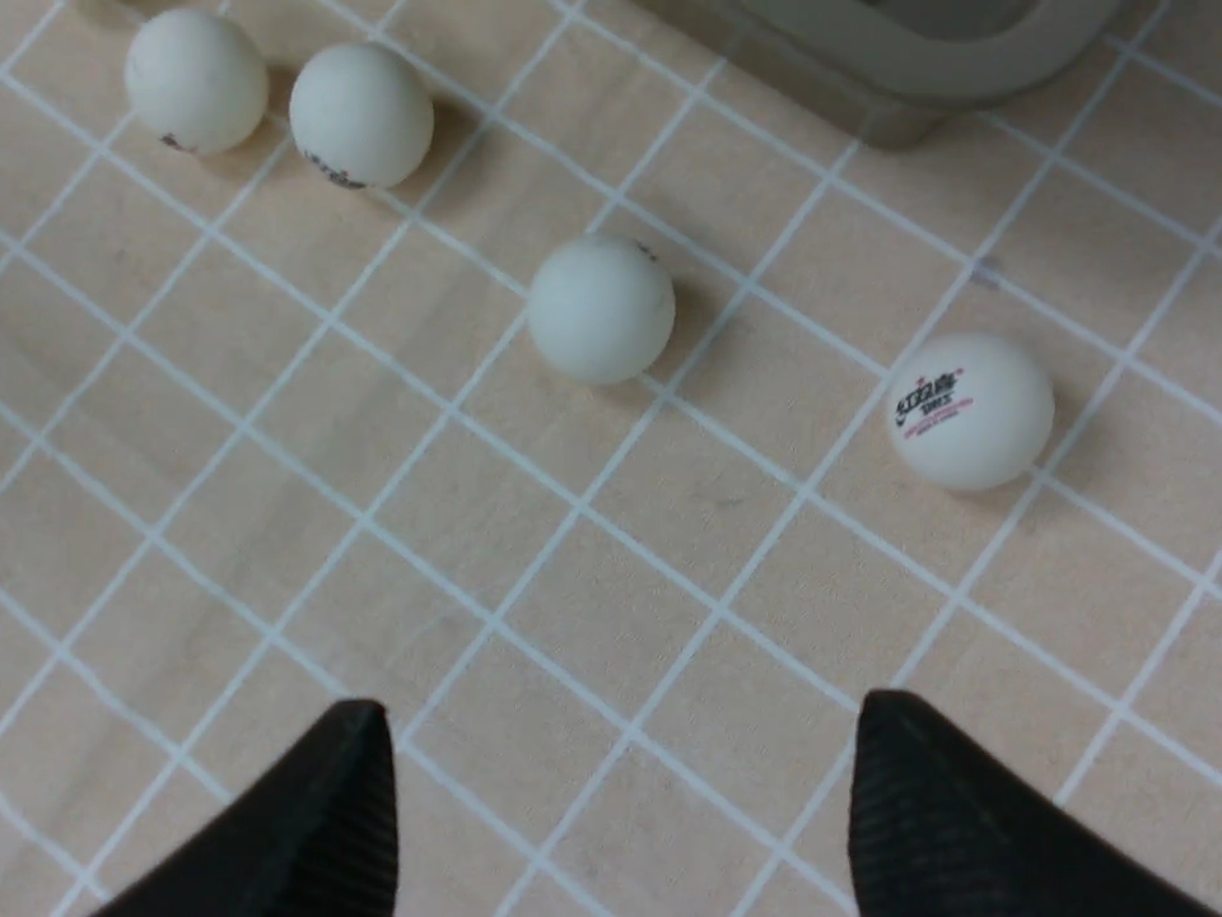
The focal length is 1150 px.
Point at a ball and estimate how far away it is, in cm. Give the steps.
Location: (974, 403)
Opposite edges: (900, 375), (1043, 447)
Span in the image = sqrt((1043 - 900)^2 + (447 - 375)^2) = 160 px
Physical span ≈ 3.9 cm
Depth = focal length * physical span / span in the image = 1150 * 3.9 / 160 = 28.0 cm
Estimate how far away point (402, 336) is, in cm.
34.1
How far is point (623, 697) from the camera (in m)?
0.309
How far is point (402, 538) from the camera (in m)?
0.327
